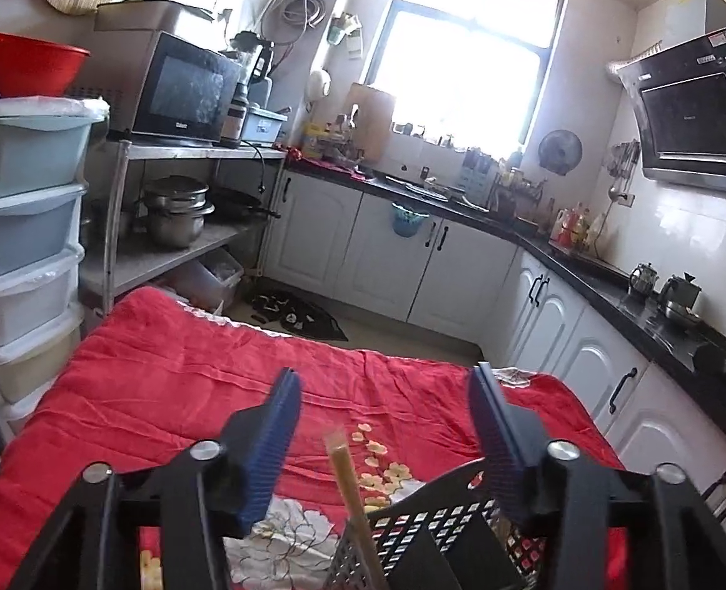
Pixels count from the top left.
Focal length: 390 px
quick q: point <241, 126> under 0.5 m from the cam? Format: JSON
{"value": false}
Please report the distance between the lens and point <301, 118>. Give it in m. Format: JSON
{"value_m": 2.06}
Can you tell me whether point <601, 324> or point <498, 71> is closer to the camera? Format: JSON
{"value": "point <601, 324>"}
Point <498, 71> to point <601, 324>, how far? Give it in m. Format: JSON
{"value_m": 1.93}
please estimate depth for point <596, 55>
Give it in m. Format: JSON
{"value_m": 1.85}
